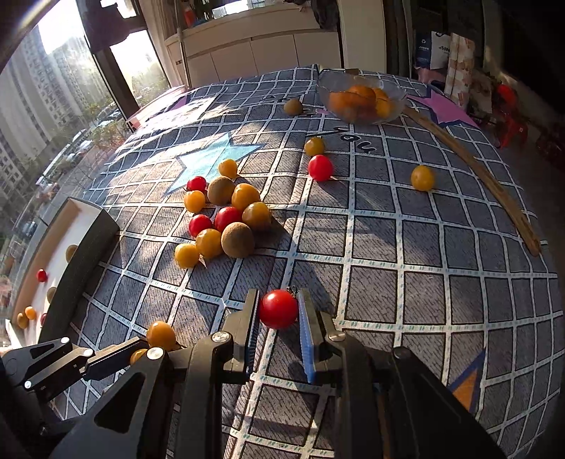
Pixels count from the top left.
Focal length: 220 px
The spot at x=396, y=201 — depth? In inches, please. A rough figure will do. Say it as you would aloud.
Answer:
Six inches.
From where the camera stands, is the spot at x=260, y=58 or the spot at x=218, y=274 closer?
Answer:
The spot at x=218, y=274.
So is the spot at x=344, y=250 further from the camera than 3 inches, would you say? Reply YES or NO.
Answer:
YES.
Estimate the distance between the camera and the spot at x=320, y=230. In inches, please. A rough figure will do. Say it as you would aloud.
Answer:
Six inches.
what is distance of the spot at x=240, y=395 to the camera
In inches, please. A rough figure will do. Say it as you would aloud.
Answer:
Four inches.
